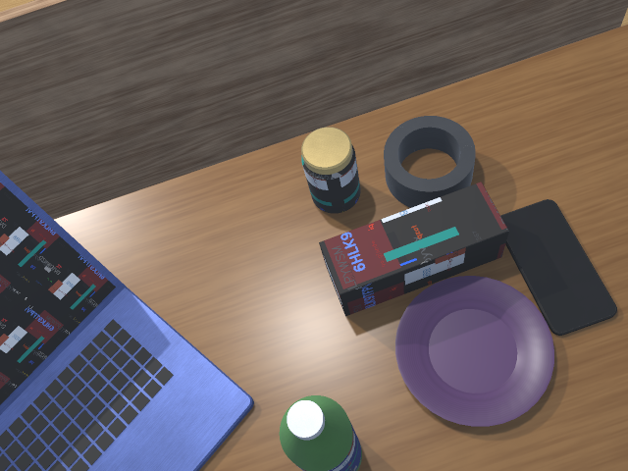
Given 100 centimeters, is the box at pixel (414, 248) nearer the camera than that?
yes
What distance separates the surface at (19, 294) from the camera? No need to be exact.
74 centimeters
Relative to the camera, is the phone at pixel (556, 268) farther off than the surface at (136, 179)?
no
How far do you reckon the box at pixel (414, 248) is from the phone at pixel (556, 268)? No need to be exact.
17 centimeters
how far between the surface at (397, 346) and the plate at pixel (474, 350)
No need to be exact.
9 centimeters
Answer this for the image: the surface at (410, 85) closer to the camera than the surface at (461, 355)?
no
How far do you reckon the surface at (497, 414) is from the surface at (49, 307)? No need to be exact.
52 centimeters
